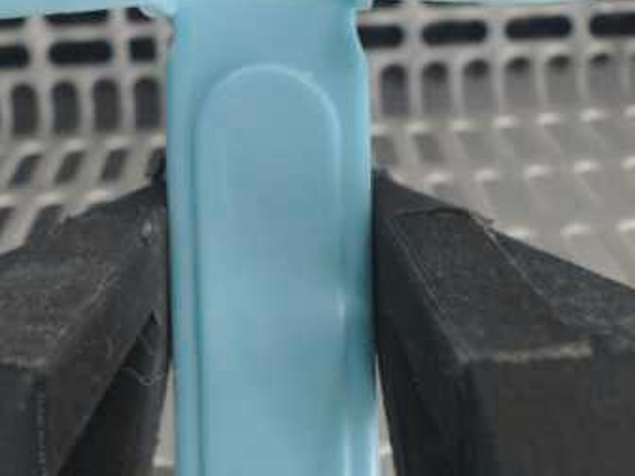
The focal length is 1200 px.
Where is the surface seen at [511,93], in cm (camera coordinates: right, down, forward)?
(6.3, -4.7, 39.0)

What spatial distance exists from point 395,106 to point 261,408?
24.9cm

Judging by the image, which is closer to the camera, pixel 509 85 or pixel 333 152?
pixel 333 152

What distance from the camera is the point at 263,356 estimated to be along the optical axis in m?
0.143

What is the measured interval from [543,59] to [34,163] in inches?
6.56

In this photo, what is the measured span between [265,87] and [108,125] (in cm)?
23.9

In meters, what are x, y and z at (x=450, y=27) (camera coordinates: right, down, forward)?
(0.043, -0.069, 0.389)

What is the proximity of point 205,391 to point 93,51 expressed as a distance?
243 mm

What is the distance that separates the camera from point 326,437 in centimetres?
14.5

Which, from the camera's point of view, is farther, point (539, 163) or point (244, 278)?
point (539, 163)

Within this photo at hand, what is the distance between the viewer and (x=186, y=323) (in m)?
0.143

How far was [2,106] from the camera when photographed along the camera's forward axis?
0.368 m

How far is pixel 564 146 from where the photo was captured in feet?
1.208

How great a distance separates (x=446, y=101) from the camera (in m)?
0.386

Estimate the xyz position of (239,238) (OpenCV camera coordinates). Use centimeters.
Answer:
(-0.9, 0.0, 14.2)

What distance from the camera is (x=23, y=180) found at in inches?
13.69

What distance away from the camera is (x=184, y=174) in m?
0.142

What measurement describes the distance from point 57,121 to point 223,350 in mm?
243

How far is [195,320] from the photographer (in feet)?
0.472

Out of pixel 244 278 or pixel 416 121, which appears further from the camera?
pixel 416 121
